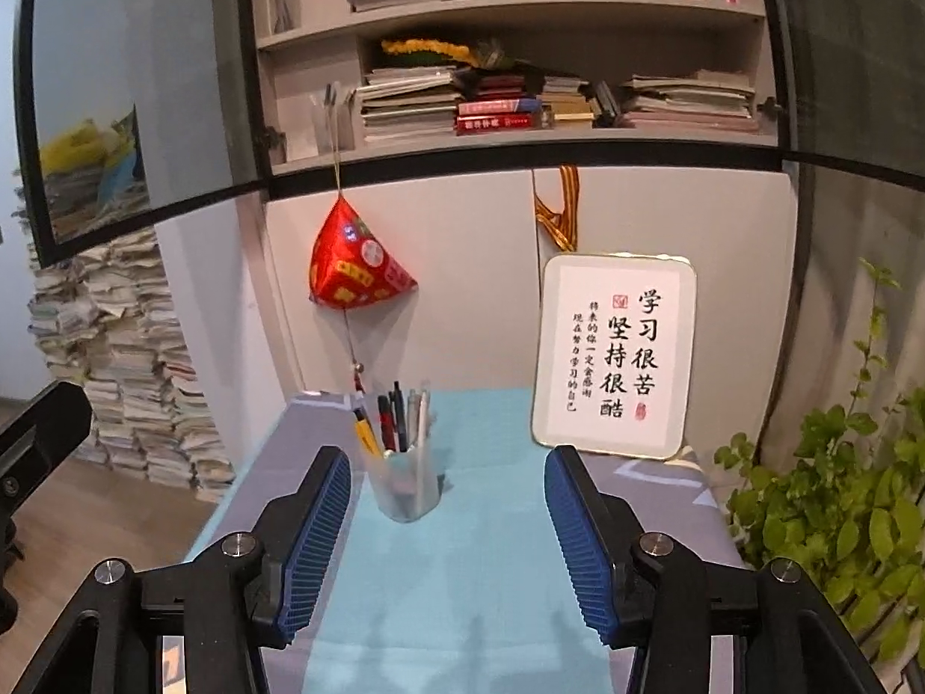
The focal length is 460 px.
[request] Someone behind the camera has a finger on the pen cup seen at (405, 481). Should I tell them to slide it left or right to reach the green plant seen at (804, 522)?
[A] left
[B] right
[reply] B
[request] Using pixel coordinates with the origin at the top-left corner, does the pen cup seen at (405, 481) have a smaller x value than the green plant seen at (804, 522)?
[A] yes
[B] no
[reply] A
